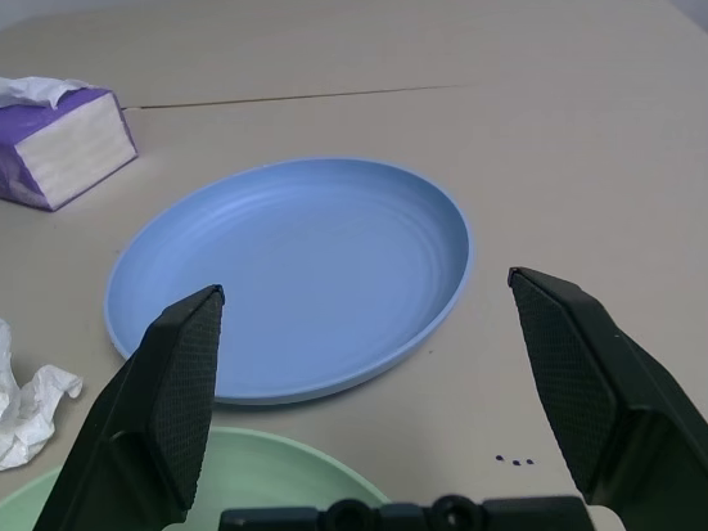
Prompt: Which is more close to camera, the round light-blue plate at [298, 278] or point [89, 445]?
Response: That's point [89, 445].

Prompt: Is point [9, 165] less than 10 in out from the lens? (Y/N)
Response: N

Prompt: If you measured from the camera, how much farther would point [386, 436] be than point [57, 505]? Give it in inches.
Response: Point [386, 436] sits 5.6 in further back.

